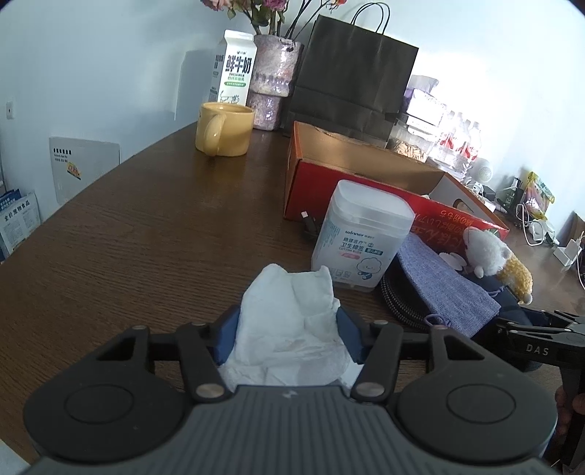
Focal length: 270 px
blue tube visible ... NO
